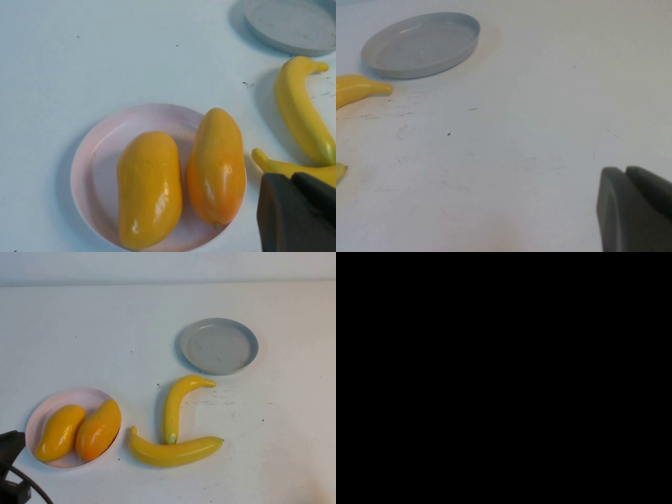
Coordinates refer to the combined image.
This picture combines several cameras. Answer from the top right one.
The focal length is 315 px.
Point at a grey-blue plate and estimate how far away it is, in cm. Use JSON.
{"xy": [419, 42], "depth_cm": 50.7}
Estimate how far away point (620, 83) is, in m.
0.374
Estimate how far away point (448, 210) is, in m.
0.266
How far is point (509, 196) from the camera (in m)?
0.270
